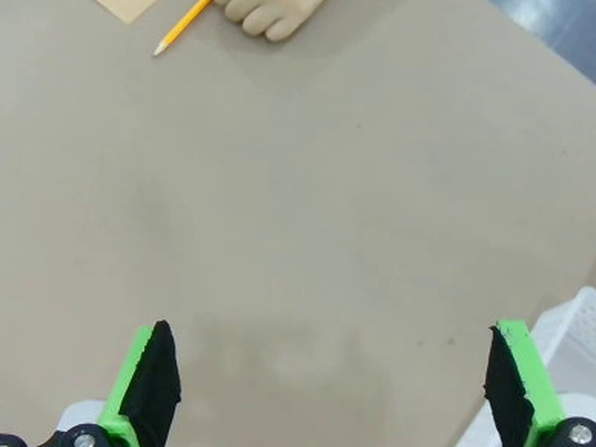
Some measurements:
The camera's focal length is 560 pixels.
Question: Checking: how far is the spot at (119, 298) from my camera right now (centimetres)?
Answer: approx. 41.5 cm

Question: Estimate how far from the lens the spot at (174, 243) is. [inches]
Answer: approx. 16.9 in

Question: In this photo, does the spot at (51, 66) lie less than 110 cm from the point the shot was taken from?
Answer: yes

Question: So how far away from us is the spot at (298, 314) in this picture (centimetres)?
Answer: approx. 42.5 cm

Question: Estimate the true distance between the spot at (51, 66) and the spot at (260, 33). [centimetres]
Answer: approx. 19.2 cm

